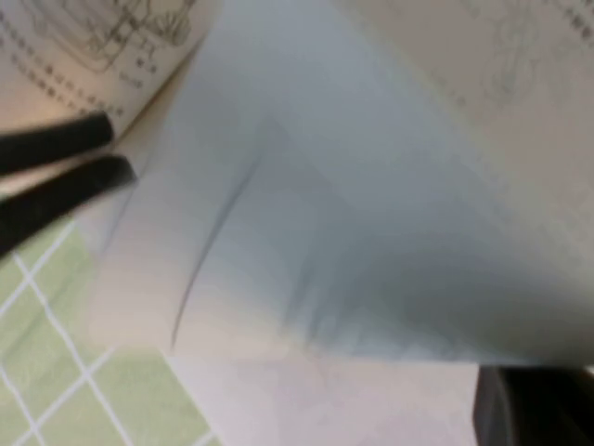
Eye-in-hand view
viewer distance to the surface at [276, 330] (cm): 18
camera range to the surface at [290, 55] (cm): 17
the surface at [124, 96] depth estimate (cm): 18
far object the surface at [573, 222] vs the page at [325, 233]: page at [325, 233]
farther target (the surface at [268, 320], the surface at [445, 292]): surface at [268, 320]
the surface at [56, 88] distance from lens (cm): 17
